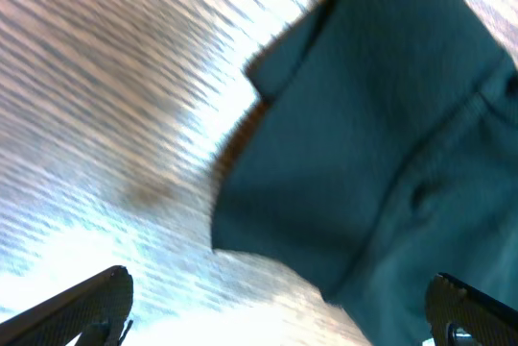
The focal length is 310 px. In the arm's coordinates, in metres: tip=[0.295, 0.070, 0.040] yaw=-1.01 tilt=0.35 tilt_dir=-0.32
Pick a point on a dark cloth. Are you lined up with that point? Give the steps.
Dark cloth: at (398, 183)
Spot straight below the gripper: (249, 222)
Gap right in the image ≈ 0.077 m
Gap up in the image ≈ 0.014 m
Image right, in the arm's axes = (cos(yaw), sin(yaw)) = (cos(-1.01), sin(-1.01)) = (0.532, -0.847)
Image up, in the arm's axes = (-sin(yaw), cos(yaw)) = (0.847, 0.532)
Move = gap right · image right + gap up · image up = 0.077 · (0.532, -0.847) + 0.014 · (0.847, 0.532) = (0.053, -0.058) m
New position = tip + move = (0.295, 0.070) + (0.053, -0.058) = (0.348, 0.012) m
Distance to move = √(0.053² + (-0.058)²) = 0.079 m
Lined up (within 0.02 m)? 0.079 ≥ 0.02, so no
